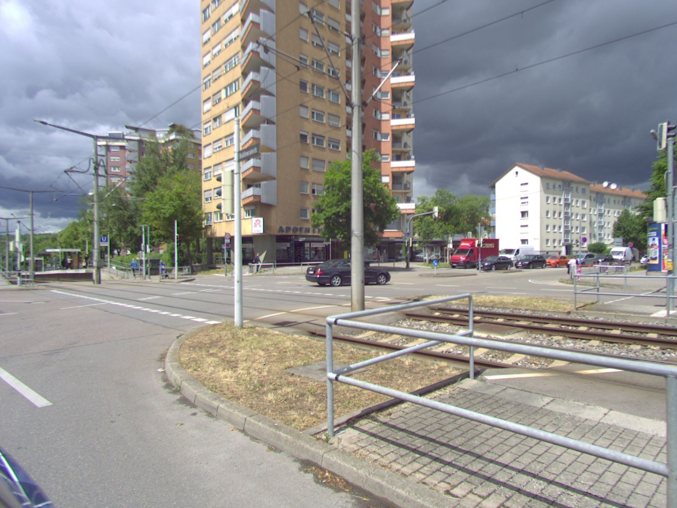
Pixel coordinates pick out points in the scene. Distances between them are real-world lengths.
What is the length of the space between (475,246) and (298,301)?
34983 mm

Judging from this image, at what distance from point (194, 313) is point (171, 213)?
1529 inches

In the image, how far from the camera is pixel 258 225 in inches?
1692

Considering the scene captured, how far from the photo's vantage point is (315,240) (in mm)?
47768

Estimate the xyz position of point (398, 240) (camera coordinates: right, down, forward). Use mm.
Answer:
(8078, -1728, 57615)

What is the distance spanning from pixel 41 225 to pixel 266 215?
26.2 metres

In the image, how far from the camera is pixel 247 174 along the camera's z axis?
4424cm

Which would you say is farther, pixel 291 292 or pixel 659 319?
pixel 291 292

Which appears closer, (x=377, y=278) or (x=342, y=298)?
(x=342, y=298)

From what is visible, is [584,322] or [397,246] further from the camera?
[397,246]

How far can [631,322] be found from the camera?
9.00m

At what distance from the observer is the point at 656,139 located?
15.1m

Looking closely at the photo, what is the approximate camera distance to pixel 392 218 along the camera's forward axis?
38.0m

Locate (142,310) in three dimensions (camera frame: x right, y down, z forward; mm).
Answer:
(-5731, 1611, 12849)

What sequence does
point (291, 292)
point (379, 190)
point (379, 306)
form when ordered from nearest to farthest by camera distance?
point (379, 306)
point (291, 292)
point (379, 190)

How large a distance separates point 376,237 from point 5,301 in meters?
29.8

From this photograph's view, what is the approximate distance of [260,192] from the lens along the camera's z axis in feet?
141

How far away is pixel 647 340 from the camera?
24.8ft

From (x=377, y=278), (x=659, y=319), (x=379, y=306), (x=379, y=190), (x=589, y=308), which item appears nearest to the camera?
(x=659, y=319)

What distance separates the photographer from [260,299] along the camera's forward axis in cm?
1625

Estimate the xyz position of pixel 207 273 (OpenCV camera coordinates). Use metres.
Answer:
(-15.07, 2.13, 50.58)

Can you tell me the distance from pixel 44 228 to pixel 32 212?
6.66ft

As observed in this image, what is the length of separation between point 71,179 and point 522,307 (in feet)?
91.3
